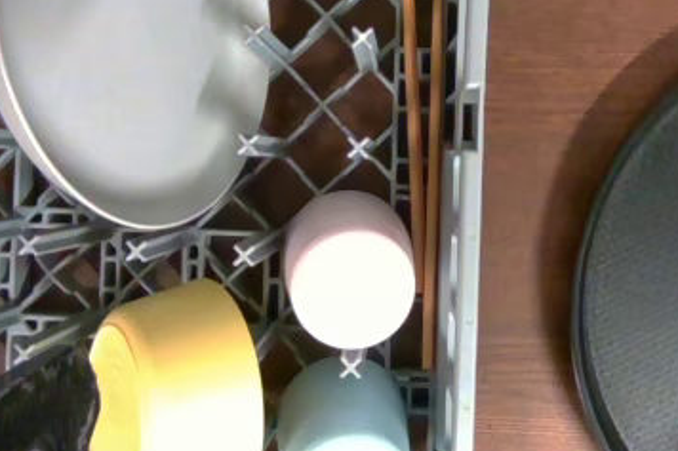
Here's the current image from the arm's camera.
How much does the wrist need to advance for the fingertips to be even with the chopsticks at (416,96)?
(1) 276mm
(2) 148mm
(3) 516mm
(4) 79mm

(1)

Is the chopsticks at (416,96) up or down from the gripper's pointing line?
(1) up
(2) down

(2)

